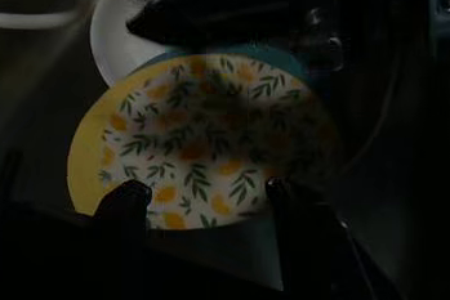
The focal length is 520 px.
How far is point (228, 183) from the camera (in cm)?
39.1
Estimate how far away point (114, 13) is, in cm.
50.2
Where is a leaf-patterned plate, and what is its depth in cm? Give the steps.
Location: (200, 126)
Edge pixels: (70, 151), (337, 131)
Apparent span = sqrt((337 - 70)^2 + (151 - 131)^2) = 268 px
Actual span: about 21.5 cm
Distance = focal length * actual span / apparent span = 520 * 21.5 / 268 = 41.7 cm
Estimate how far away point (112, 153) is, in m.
0.43
